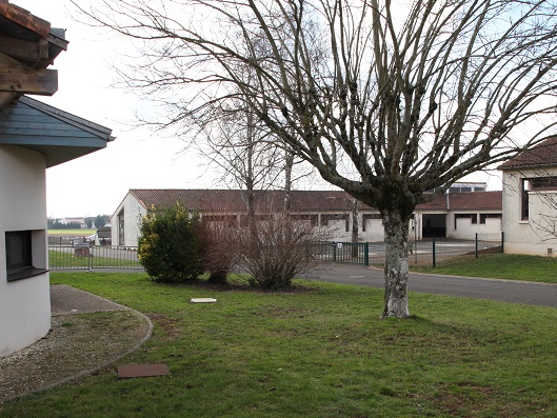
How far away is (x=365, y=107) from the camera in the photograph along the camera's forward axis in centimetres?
1129

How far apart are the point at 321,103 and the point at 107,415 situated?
6.43 meters

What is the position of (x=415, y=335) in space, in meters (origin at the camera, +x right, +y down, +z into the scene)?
(2.10, 1.94, 9.79)

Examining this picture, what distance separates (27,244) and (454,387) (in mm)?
6894

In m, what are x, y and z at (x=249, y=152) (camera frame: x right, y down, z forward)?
(-0.52, -1.00, 11.61)

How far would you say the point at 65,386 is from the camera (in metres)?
6.83

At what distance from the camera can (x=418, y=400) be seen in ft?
21.0

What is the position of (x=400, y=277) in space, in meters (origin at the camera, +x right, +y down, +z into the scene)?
(2.10, 1.18, 11.04)

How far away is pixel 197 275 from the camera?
18.8 meters

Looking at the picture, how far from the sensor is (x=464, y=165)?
1069 centimetres

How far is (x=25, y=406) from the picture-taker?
6.07 meters

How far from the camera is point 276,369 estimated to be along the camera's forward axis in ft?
25.0

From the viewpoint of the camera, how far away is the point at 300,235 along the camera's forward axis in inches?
684

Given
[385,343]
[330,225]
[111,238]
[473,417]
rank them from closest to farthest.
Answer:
[473,417] < [385,343] < [330,225] < [111,238]

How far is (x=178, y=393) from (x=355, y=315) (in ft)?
20.3

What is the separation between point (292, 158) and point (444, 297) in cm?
654

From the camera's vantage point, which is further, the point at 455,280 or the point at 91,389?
the point at 455,280

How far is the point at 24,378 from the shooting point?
7.25 meters

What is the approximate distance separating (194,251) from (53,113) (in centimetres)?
920

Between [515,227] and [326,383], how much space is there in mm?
24673

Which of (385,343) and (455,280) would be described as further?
(455,280)

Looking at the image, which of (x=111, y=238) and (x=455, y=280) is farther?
(x=111, y=238)

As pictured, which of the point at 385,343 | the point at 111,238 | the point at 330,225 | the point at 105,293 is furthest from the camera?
the point at 111,238
